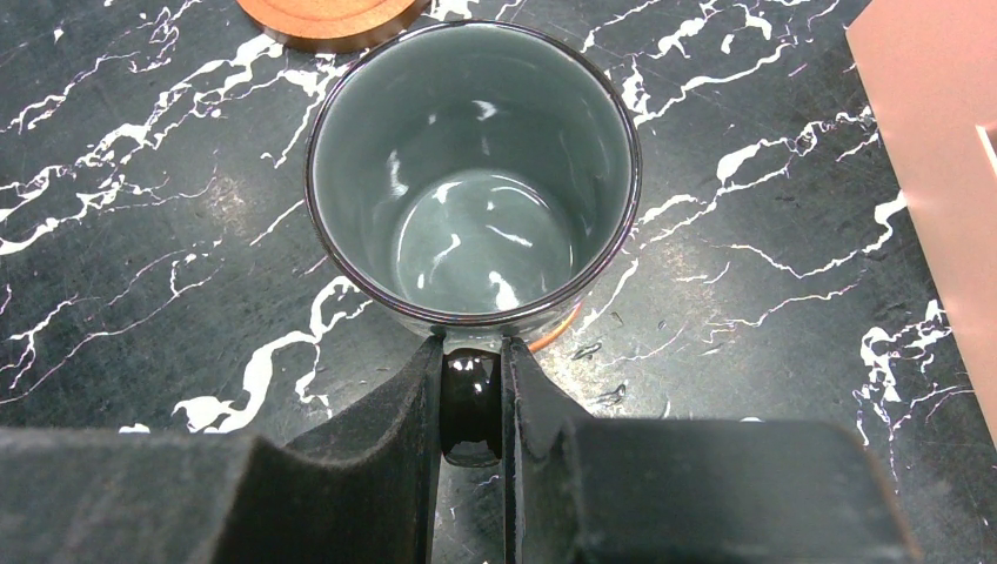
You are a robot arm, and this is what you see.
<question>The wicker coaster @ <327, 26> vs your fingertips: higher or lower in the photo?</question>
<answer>Higher.</answer>
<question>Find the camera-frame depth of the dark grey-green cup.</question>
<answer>17.9 cm.</answer>
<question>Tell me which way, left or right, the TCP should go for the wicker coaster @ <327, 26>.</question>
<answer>Left.</answer>
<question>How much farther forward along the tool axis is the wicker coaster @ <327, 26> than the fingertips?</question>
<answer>17.4 cm.</answer>
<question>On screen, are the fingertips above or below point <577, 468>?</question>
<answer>Above.</answer>
